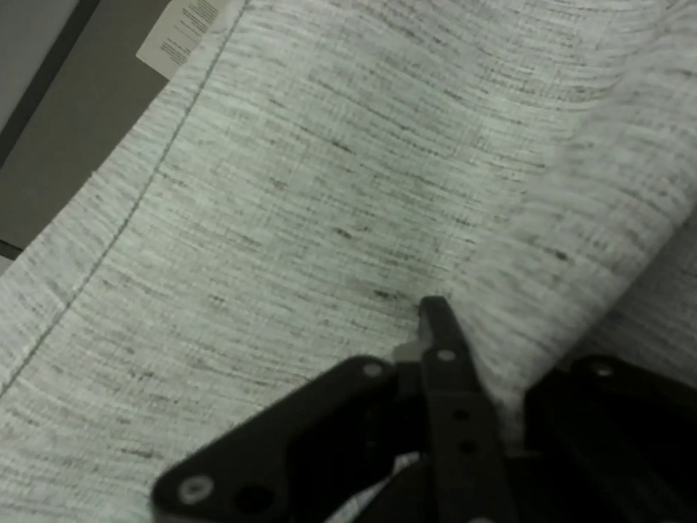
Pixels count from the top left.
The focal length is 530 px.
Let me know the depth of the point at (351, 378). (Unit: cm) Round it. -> 12 centimeters
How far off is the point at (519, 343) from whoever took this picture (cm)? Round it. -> 12 centimeters
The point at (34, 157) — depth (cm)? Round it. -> 129 centimeters
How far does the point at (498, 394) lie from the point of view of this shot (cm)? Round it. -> 11 centimeters
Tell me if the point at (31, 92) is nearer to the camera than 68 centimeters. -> No
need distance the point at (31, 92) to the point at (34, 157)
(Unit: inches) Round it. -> 6 inches
